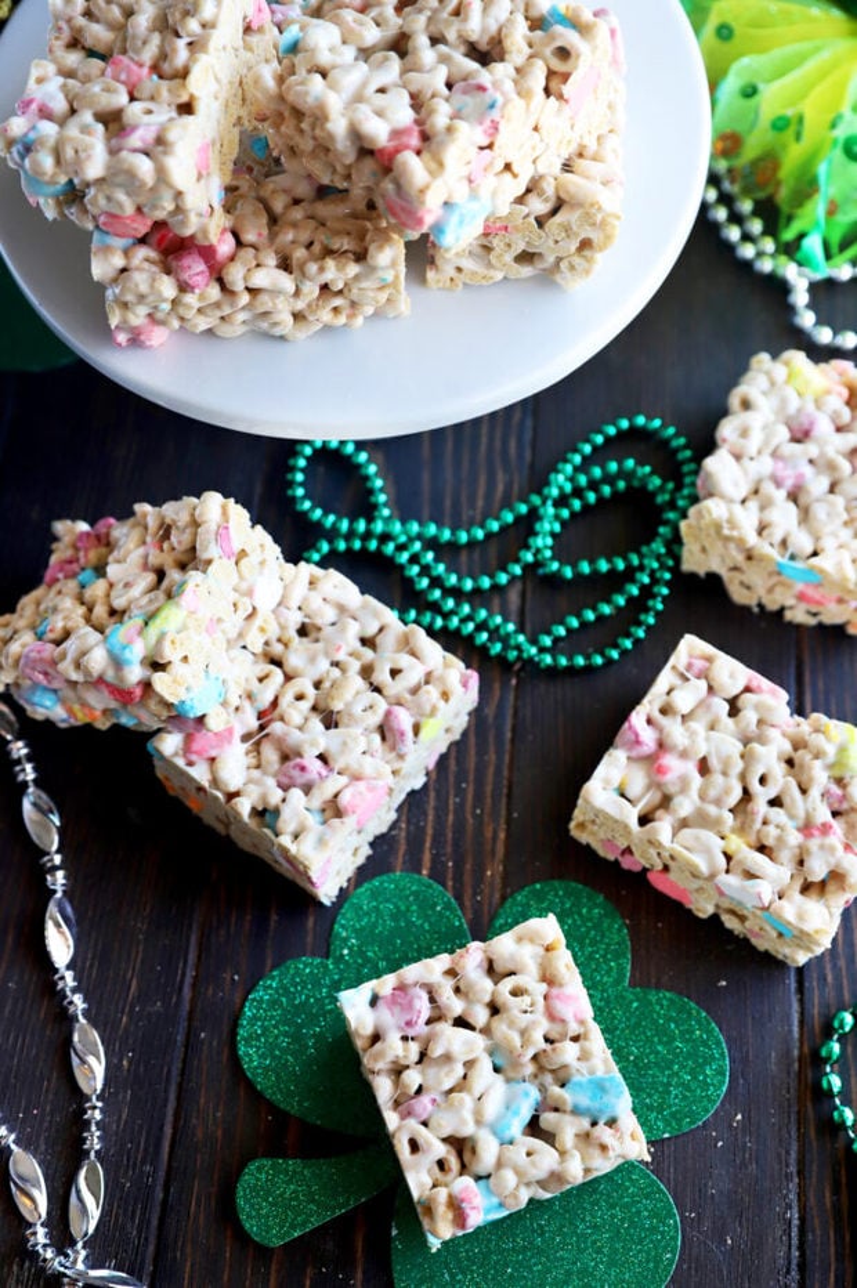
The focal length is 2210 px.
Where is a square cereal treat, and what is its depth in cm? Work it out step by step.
Position in the image: (322, 733)
Endpoints: (237, 843), (411, 625)
Size in pixels = √((411 − 237)² + (843 − 625)²) = 279 px
Actual size ≈ 6.5 cm
Distance = focal length × actual size ÷ size in pixels = 2210 × 6.5 ÷ 279 = 51.5 cm
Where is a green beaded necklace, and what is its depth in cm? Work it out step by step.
Position in the image: (532, 554)
Endpoints: (314, 546), (679, 546)
Size in pixels = 679 − 314 = 365 px
Actual size ≈ 9.4 cm
Distance = focal length × actual size ÷ size in pixels = 2210 × 9.4 ÷ 365 = 56.9 cm
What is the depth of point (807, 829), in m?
0.511
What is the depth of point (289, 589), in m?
0.526
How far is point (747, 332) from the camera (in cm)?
59.7
